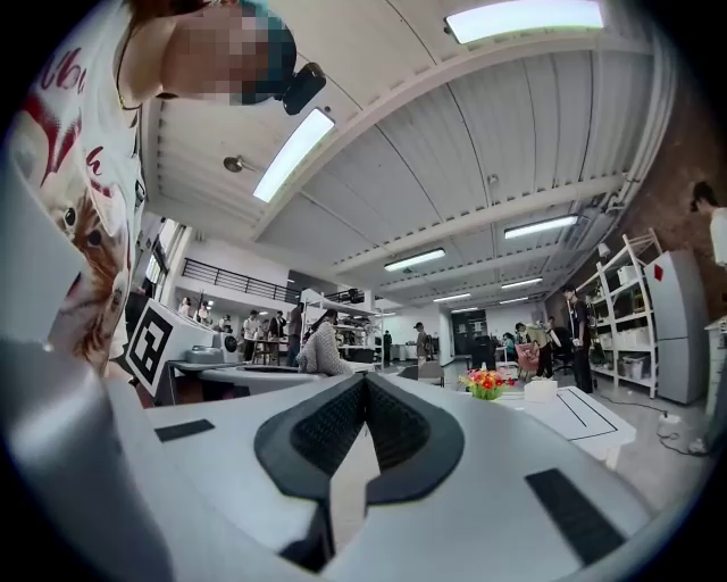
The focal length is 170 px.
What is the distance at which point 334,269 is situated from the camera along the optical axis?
4.207 m

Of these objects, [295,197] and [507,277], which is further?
[507,277]

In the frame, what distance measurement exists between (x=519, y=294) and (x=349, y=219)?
609.9 centimetres

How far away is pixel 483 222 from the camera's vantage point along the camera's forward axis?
2195mm

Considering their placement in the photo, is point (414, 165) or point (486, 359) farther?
point (486, 359)

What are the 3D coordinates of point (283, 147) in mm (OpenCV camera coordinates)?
(-705, -1191, 1117)

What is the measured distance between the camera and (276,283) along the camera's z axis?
5.211m

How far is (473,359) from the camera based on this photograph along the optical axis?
9.590ft

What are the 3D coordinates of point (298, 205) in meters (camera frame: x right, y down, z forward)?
(-1.012, -1.223, 2.279)

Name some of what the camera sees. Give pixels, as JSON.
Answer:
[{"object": "cloth", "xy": [322, 349]}]

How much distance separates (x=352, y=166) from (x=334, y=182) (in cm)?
33.2

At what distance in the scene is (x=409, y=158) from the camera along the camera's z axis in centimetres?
159.7

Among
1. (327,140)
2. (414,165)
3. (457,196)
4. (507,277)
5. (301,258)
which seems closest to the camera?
(327,140)

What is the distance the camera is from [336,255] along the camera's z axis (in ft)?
12.332

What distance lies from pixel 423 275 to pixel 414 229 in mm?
2196

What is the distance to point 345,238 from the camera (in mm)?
3146

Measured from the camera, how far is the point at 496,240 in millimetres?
2942

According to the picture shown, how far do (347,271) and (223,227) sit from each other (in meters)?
2.749
